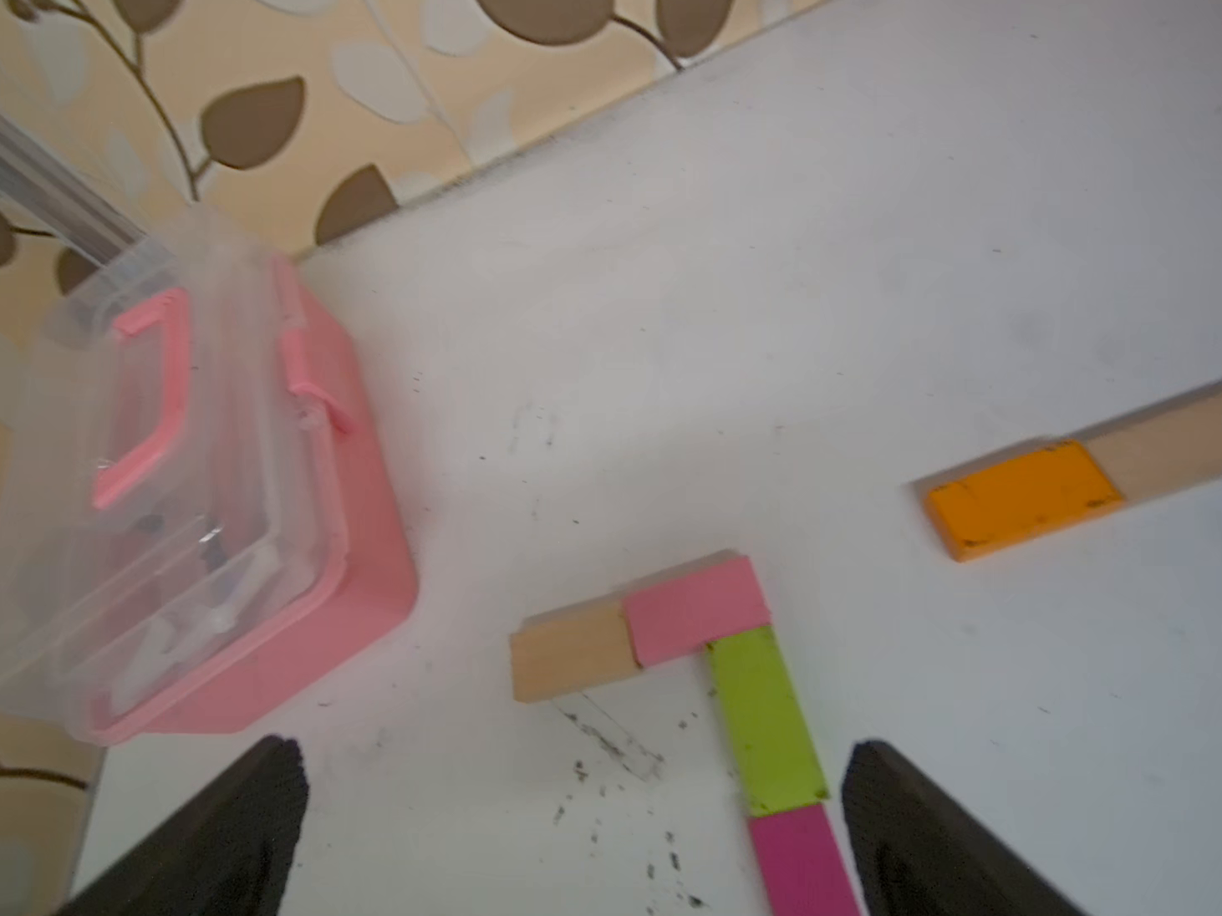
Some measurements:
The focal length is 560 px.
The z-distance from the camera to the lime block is 216 millimetres.
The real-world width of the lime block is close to 30 millimetres.
